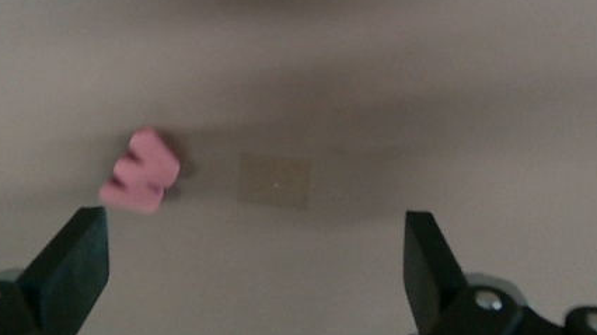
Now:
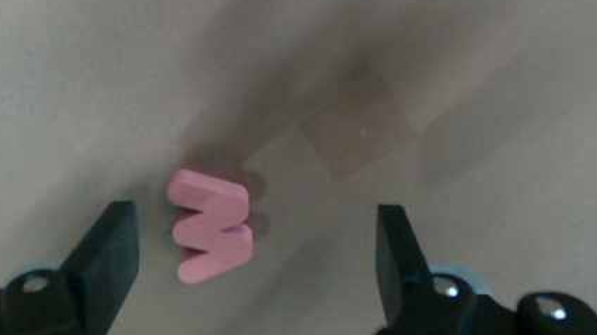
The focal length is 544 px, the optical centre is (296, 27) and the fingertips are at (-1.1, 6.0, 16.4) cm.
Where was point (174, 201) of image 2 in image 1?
[131, 146]
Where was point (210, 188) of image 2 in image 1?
[159, 152]
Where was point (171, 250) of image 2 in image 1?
[105, 170]
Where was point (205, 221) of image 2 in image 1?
[141, 171]
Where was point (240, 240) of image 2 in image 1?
[153, 197]
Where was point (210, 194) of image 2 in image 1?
[156, 156]
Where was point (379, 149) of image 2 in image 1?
[278, 200]
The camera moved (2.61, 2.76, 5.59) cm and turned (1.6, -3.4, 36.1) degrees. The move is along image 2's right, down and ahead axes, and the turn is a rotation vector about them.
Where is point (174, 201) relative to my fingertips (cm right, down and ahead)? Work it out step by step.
Same point in image 1: (131, 146)
Lens distortion: small
With the camera's turn undone = (131, 146) rotated by (-1.6, 3.4, -36.1) degrees = (268, 224)
Disparity in x = 268 − 174 = 94 px
Pixels from centre = 268 − 296 = -28 px
Depth = (focal length × move right − pixels from centre × move ahead) ÷ disparity = (544 × 2.61 − (-28) × 5.59) ÷ 94 = (1419.84 − (-156.52)) ÷ 94 = 1576.36 ÷ 94 = 16.8 cm
Right of the camera = (x − centre x) × depth ÷ focal length = (174 − 296) × 16.8 ÷ 544 = -3.8 cm
Down from the camera = (y − centre y) × depth ÷ focal length = (201 − 27) × 16.8 ÷ 544 = 5.4 cm
From the fingertips = (right, down, depth) − fingertips = (-3.8, 5.4, 16.8) − (-1.1, 6.0, 16.4) = (-2.7, -0.6, 0.4) cm
Between the fingers? maybe
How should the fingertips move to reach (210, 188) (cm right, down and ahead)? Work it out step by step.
Same point in image 1: (159, 152)
Lens distortion: small
With the camera's turn undone = (159, 152) rotated by (-1.6, 3.4, -36.1) degrees = (294, 213)
Disparity in x = 294 − 210 = 84 px
Pixels from centre = 294 − 296 = -2 px
Depth = (focal length × move right − pixels from centre × move ahead) ÷ disparity = (544 × 2.61 − (-2) × 5.59) ÷ 84 = (1419.84 − (-11.18)) ÷ 84 = 1431.02 ÷ 84 = 17.0 cm
Right of the camera = (x − centre x) × depth ÷ focal length = (210 − 296) × 17.0 ÷ 544 = -2.7 cm
Down from the camera = (y − centre y) × depth ÷ focal length = (188 − 27) × 17.0 ÷ 544 = 5.0 cm
From the fingertips = (right, down, depth) − fingertips = (-2.7, 5.0, 17.0) − (-1.1, 6.0, 16.4) = (-1.6, -1.0, 0.6) cm
Between the fingers? maybe
